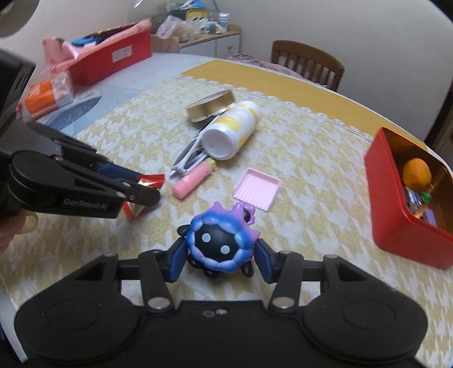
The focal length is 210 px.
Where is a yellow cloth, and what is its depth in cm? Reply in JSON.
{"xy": [320, 100], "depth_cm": 40.8}
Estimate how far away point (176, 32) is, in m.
0.608
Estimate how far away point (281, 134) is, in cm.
30.7
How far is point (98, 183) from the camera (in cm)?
13.2
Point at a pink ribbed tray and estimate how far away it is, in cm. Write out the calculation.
Position in the image: (257, 188)
Opposite edges: (239, 181), (274, 196)
Apparent size = √((274 - 239)² + (196 - 181)²) = 38 px
True size ≈ 4.3 cm
Distance from the camera = focal length × true size / apparent size = 210 × 4.3 / 38 = 23.8 cm
